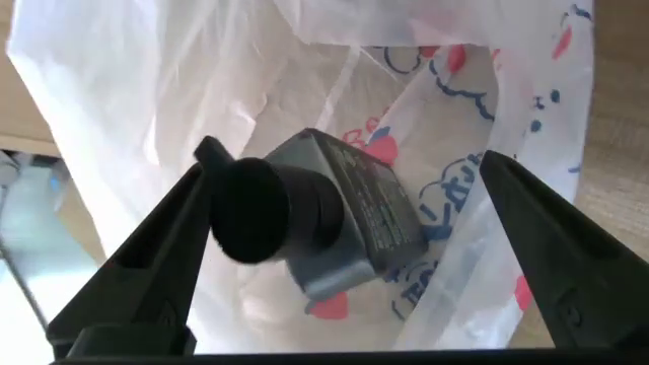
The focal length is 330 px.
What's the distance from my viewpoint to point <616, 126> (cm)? 15.5
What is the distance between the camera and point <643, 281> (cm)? 6.7
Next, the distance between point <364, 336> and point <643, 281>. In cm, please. 15.1
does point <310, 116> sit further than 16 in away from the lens nope
